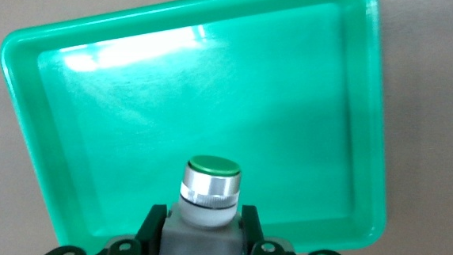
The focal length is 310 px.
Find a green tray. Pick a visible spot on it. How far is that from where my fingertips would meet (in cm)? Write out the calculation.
Where the fingertips would meet: at (203, 234), depth ~ 16.4 cm
Green tray: at (260, 77), depth ~ 28.9 cm
Ahead = object depth - fingertip depth = 28.9 - 16.4 = 12.5 cm
Right of the fingertips ~ 4.5 cm
Down from the fingertips ~ -10.1 cm
Straight-line distance = sqrt(ahead**2 + right**2 + down**2) = sqrt(12.5**2 + 4.5**2 + (-10.1)**2) = 16.7 cm
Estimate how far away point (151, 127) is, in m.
0.312
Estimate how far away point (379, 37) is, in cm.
24.9
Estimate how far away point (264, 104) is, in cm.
29.5
